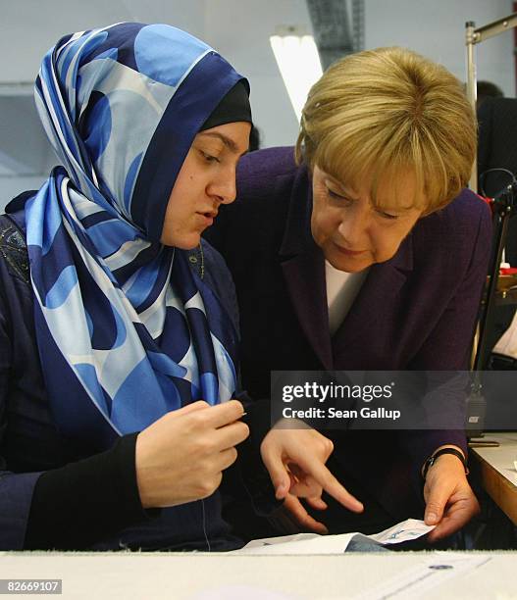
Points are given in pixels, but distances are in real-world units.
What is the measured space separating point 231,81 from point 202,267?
29cm

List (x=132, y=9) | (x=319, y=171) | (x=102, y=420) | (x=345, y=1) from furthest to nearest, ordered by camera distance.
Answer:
(x=345, y=1) → (x=132, y=9) → (x=319, y=171) → (x=102, y=420)

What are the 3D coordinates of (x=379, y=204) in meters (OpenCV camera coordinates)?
(0.17, -0.14, 1.02)

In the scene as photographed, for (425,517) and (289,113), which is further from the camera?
(289,113)

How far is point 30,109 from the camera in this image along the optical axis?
2277 mm

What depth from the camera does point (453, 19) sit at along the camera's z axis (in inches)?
179

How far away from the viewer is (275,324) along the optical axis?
4.05 feet

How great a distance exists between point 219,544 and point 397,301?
0.54m

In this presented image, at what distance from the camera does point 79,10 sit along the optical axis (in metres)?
2.73

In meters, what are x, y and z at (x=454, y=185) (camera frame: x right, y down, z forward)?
(0.29, -0.17, 1.05)

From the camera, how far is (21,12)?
2.68 metres

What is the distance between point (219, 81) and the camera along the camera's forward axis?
3.06ft

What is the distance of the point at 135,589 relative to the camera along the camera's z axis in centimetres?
59

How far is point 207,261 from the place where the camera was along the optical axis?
1.13 metres

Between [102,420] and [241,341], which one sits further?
[241,341]

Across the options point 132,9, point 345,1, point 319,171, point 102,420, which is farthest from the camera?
point 345,1

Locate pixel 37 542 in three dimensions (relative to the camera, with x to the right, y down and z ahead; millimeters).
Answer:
(-238, 262, 758)

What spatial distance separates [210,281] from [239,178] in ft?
0.82

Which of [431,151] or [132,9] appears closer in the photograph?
[431,151]

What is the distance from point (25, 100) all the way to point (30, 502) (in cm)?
206

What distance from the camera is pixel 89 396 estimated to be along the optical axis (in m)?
0.87

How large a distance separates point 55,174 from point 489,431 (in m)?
0.94

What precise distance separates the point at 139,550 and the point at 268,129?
13.1ft
